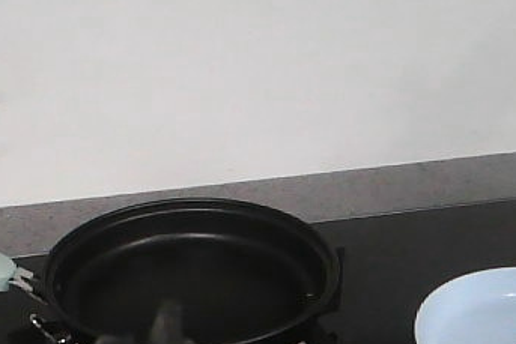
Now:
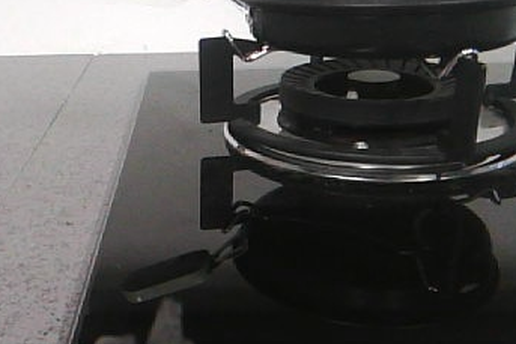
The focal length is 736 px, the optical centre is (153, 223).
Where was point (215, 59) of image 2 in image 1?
out of view
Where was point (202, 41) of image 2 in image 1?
[10, 337]
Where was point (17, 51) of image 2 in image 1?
out of view
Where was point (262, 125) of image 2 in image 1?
out of view
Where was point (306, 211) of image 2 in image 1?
out of view
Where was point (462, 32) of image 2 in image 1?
out of view
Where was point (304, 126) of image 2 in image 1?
out of view
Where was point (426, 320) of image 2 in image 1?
out of view
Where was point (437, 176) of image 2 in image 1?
out of view
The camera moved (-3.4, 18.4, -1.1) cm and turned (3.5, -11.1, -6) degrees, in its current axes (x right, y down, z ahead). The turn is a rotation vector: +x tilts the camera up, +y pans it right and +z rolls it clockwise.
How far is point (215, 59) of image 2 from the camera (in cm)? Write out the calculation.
In image 1: out of view, so can't triangulate
Depth ~ 42.1 cm
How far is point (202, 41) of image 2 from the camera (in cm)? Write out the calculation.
In image 1: (10, 337)
Lens distortion: small
Without the rotation = (10, 337) rotated by (-3.5, 11.1, 6) degrees = (140, 373)
Disparity in y = 373 - 41 = 332 px
Pixels from centre = 373 - 223 = 150 px
Depth = (focal length * move down - pixels from centre * move ahead) / disparity = (736 * 18.4 - 150 * (-1.1)) / 332 = (13542.4 - (-165)) / 332 = 13707.4 / 332 = 41.3 cm
